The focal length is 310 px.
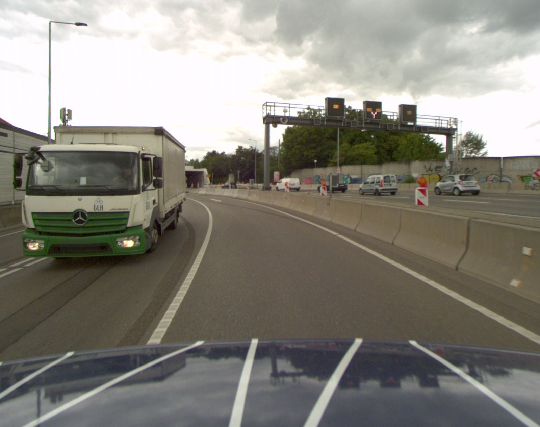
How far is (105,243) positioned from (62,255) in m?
0.80

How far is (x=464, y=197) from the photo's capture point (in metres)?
22.4

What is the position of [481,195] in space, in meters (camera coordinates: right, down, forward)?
(14.10, -1.32, 21.34)

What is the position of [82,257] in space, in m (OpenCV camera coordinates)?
(-3.60, 0.84, 5.78)

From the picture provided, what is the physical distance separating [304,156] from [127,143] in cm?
6136

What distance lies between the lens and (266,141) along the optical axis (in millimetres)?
23207

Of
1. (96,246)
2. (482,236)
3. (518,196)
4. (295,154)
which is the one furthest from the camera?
(295,154)

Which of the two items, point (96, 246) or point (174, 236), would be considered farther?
point (174, 236)

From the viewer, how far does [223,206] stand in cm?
2056

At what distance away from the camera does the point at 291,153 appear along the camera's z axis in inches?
2509

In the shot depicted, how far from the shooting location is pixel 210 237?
376 inches

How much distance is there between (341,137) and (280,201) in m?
42.4

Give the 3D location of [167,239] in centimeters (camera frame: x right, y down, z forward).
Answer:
(-328, 78, 967)

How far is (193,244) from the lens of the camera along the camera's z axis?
864 centimetres

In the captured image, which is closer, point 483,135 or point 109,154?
point 109,154

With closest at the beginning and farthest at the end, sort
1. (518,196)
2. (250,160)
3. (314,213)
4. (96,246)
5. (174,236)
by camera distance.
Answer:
(96,246)
(174,236)
(314,213)
(518,196)
(250,160)

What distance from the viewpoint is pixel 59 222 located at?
18.7 ft

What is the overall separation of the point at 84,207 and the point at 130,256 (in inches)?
49.8

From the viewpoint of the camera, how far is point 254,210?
17093 mm

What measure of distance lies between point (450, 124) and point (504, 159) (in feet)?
30.5

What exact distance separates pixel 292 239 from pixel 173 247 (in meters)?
3.32

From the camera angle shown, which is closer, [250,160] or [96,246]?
[96,246]

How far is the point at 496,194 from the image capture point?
2120 centimetres
